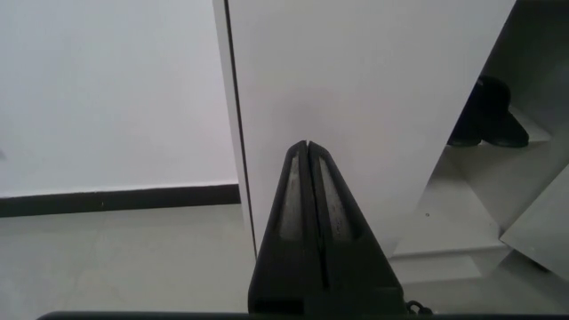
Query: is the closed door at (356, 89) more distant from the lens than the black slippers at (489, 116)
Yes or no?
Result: no
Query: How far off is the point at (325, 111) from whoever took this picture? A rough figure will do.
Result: The point at (325, 111) sits 27 centimeters from the camera.
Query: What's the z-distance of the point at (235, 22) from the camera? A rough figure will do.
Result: Seen from the camera, the point at (235, 22) lies at a depth of 21 centimeters.
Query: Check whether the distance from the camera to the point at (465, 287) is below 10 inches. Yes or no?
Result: no
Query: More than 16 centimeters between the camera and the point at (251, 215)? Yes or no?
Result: yes
